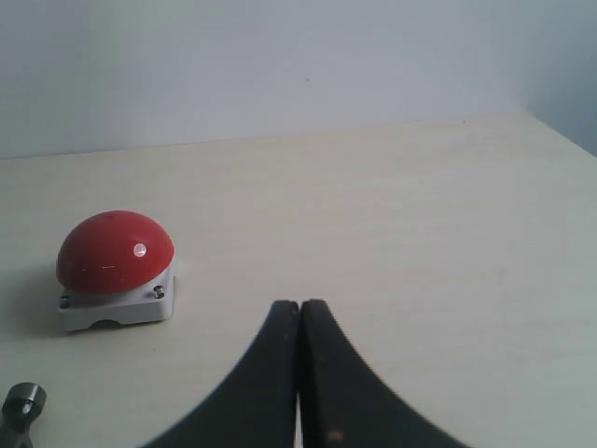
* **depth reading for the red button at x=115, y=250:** 35.6 cm
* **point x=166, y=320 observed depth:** 38.3 cm
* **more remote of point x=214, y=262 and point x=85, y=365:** point x=214, y=262
